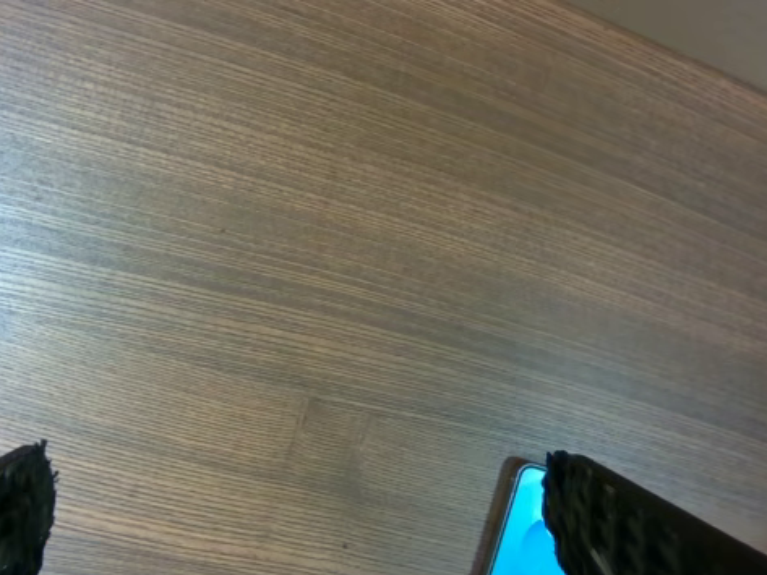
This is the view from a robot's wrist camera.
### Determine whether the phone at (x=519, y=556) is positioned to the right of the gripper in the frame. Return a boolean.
true

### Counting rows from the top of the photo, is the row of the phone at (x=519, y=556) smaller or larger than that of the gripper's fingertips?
larger

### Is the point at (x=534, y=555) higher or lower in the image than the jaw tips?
lower

